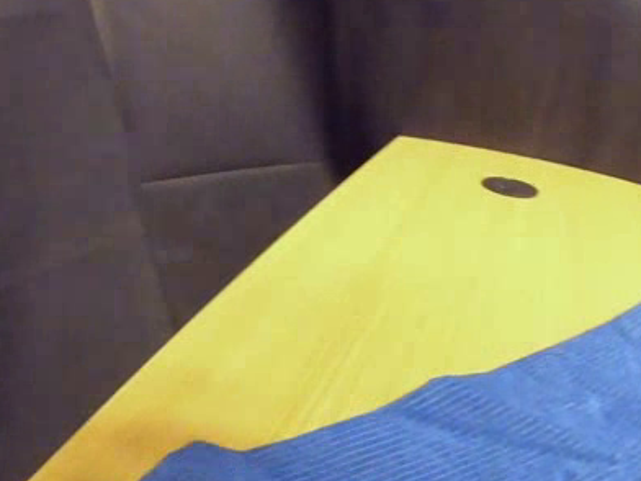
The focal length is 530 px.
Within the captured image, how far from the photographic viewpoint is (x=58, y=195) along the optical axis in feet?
1.700

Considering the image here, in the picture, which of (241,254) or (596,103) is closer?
(596,103)

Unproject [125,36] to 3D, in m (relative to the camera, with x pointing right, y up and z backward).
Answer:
(-0.213, 0.284, -0.545)

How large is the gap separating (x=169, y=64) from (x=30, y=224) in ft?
0.850

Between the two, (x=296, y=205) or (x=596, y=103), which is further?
(x=296, y=205)

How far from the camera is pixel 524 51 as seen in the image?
0.502 metres

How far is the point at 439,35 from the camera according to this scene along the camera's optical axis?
1.736 feet

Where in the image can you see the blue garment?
(582,472)

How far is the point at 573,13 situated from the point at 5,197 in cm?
61.1

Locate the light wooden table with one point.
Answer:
(403,259)

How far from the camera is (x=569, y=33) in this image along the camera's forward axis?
46.9 cm

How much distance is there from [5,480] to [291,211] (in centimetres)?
52.3

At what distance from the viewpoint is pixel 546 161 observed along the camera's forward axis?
55.5 cm

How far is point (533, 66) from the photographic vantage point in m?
0.507

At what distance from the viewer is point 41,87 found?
1.553ft

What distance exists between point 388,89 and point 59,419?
59.3 centimetres

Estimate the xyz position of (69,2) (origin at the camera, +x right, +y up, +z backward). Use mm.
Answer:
(-254, 316, -474)

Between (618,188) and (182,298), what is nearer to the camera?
(618,188)

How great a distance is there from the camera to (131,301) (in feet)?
2.064
